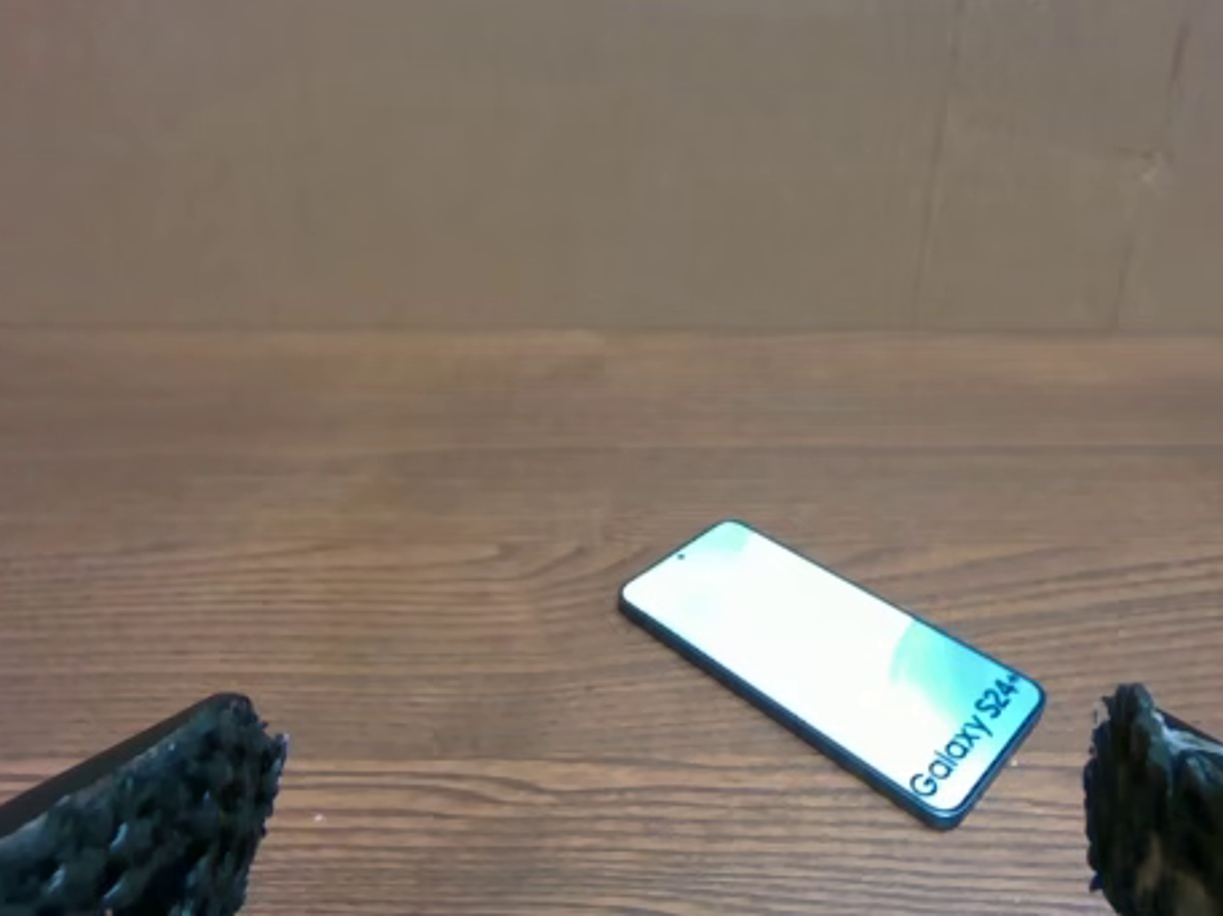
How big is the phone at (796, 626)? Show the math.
Actual size: about 15.6 cm
Edge pixels: (683, 548), (998, 765)
Apparent size = sqrt((998 - 683)^2 + (765 - 548)^2) = 383 px
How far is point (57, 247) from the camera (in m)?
0.601
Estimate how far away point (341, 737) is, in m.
0.312
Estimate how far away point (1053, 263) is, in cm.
60.6
